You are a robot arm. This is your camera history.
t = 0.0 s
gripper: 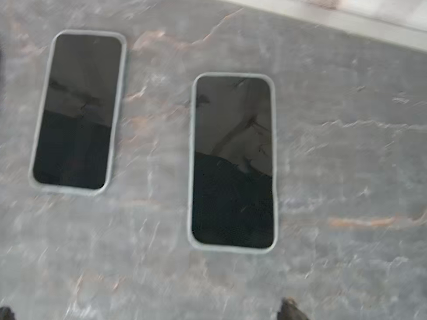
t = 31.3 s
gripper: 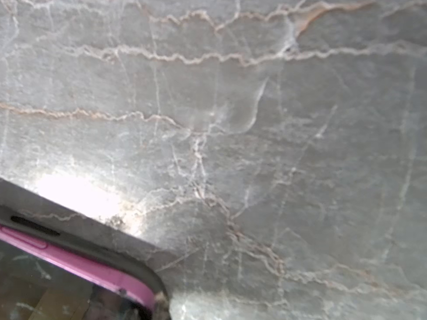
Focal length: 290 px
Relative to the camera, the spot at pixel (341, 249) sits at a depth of 0.10m.
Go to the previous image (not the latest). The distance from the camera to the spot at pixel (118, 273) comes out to 0.24m.
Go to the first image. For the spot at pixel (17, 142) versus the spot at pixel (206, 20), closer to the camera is the spot at pixel (17, 142).
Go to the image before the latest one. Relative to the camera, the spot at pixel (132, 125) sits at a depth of 0.27m.
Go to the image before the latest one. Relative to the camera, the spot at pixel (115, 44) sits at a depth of 0.28m.
